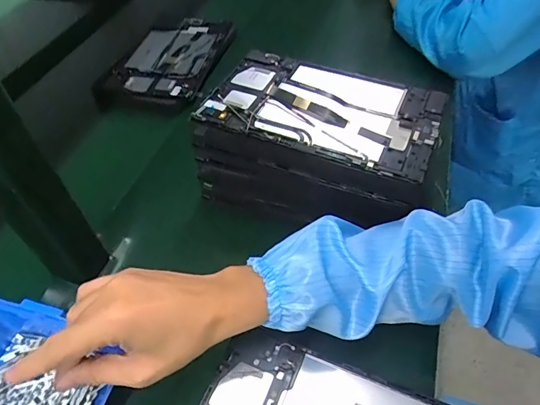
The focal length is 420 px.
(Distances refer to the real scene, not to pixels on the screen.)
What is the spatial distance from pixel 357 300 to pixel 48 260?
29.4 centimetres

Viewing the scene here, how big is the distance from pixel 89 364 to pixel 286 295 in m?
0.15

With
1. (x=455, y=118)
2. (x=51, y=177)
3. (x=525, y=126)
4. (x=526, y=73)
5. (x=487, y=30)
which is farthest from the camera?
(x=455, y=118)

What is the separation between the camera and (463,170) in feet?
3.07

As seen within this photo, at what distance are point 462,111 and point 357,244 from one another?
24.73 inches

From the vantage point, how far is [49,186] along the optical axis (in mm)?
361

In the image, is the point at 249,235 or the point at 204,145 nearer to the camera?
the point at 204,145

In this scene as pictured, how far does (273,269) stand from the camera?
1.098ft

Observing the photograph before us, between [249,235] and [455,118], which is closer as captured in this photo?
[249,235]

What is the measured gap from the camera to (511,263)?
296 millimetres

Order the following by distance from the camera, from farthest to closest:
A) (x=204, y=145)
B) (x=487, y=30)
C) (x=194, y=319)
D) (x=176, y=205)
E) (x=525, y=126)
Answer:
(x=525, y=126)
(x=487, y=30)
(x=176, y=205)
(x=204, y=145)
(x=194, y=319)

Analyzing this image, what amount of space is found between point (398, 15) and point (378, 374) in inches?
23.54

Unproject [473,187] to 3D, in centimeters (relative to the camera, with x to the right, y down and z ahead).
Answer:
(47.4, -3.4, 96.2)

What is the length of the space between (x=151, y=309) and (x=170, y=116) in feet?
1.34

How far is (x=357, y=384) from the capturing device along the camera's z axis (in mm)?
351

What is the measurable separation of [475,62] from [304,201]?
0.39 m

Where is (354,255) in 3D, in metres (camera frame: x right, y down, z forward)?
(0.070, 0.044, 0.343)

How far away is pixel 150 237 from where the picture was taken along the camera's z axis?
1.666 ft

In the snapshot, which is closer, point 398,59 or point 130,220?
point 130,220

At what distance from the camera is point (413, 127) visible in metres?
0.42

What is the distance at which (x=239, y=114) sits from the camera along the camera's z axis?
44.3cm

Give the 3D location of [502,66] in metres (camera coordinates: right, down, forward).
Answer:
(0.360, -0.210, 0.641)

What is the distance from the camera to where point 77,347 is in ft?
0.90
